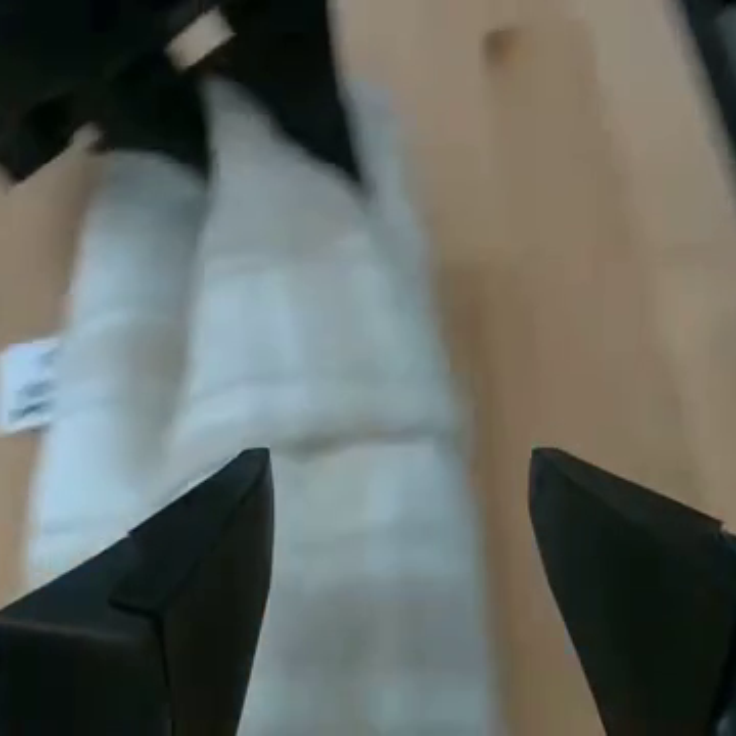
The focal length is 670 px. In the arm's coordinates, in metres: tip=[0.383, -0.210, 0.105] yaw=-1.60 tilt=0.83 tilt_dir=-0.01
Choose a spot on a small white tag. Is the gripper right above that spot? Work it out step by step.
Small white tag: pixel (23, 377)
Spot straight below the gripper: (381, 599)
Error right in the picture: about -0.130 m
Error up in the picture: about 0.079 m
Picture right, in the arm's axes = (cos(yaw), sin(yaw)) = (cos(-1.60), sin(-1.60)) = (-0.029, -1.000)
Picture up, in the arm's axes = (-sin(yaw), cos(yaw)) = (1.000, -0.029)
Move = error right * picture right + error up * picture up = -0.130 * (-0.029, -1.000) + 0.079 * (1.000, -0.029) = (0.083, 0.128) m
Goal = tip + move = (0.383, -0.210) + (0.083, 0.128) = (0.466, -0.082) m
Distance to move = sqrt(0.083^2 + 0.128^2) = 0.153 m
Lined up (within 0.02 m)? 0.153 >= 0.02, so no
